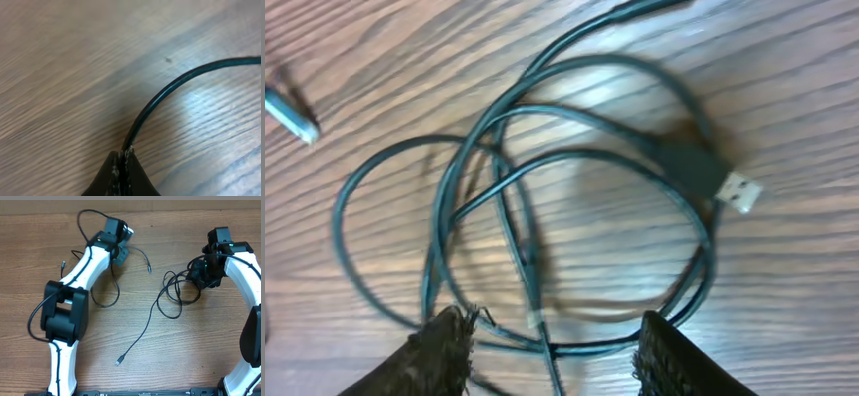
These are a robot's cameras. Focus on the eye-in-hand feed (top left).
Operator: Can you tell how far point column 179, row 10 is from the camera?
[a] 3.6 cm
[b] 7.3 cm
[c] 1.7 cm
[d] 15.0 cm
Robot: [d] 15.0 cm
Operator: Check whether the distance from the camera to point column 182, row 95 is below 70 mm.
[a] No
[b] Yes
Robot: [a] No
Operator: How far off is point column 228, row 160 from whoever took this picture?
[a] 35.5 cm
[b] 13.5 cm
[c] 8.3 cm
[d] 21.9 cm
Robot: [b] 13.5 cm
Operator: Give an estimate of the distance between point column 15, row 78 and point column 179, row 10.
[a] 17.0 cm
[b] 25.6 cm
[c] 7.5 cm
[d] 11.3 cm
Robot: [a] 17.0 cm
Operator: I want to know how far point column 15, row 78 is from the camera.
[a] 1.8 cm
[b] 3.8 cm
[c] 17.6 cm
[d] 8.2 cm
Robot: [c] 17.6 cm
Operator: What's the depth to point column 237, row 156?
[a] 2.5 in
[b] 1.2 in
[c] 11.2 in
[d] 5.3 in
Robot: [d] 5.3 in
